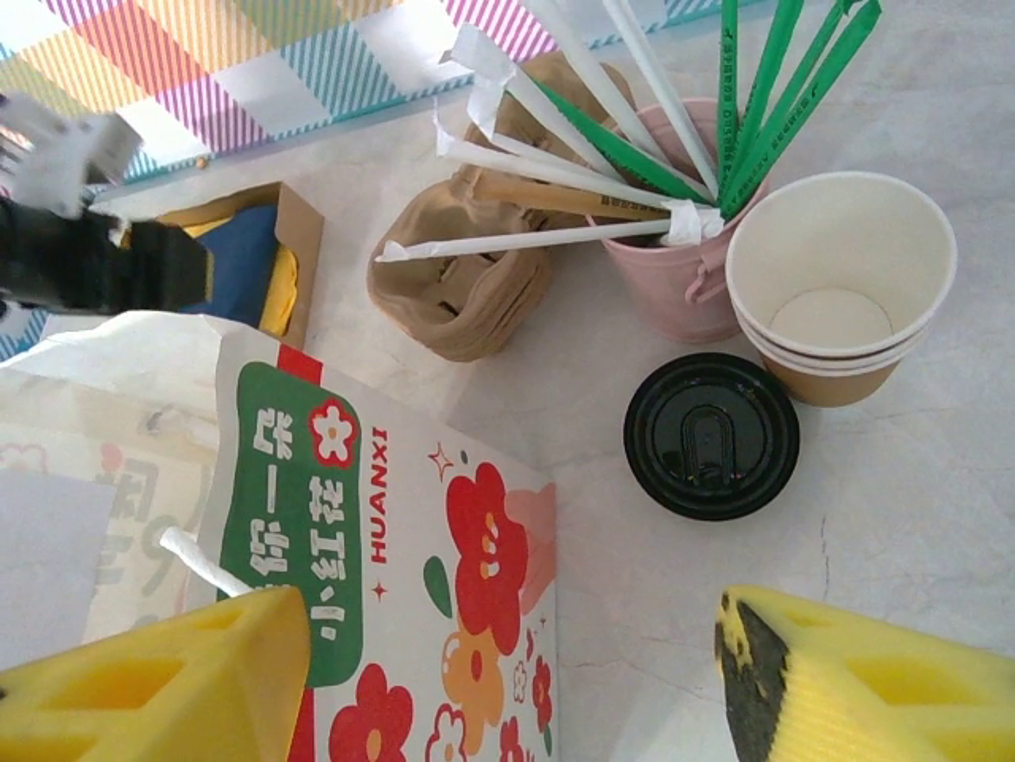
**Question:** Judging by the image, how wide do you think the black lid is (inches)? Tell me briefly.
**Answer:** About 3.5 in, judging by the image.

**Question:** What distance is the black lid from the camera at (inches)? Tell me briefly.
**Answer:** Close to 13.7 in.

